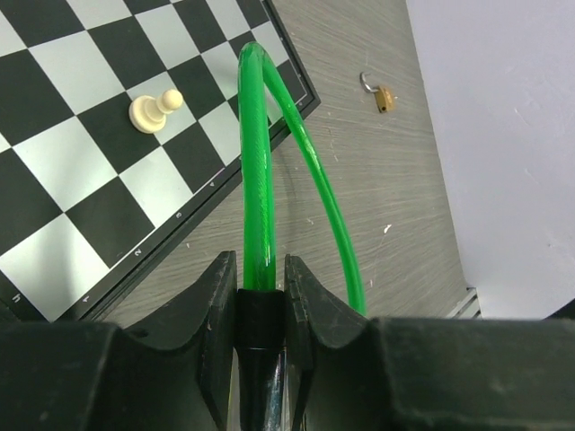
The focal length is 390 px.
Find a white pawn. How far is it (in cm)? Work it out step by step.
Position in the image: (149, 109)
Edge pixels: (153, 97), (161, 128)
Span in the image = sqrt((161 - 153)^2 + (128 - 97)^2) = 32 px
Real span: about 1.8 cm
Distance = focal length * real span / span in the image = 390 * 1.8 / 32 = 21.9 cm
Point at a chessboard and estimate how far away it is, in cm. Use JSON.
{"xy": [47, 199], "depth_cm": 17.6}
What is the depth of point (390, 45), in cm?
61.9
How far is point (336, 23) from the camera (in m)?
0.486
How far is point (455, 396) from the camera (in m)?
0.031
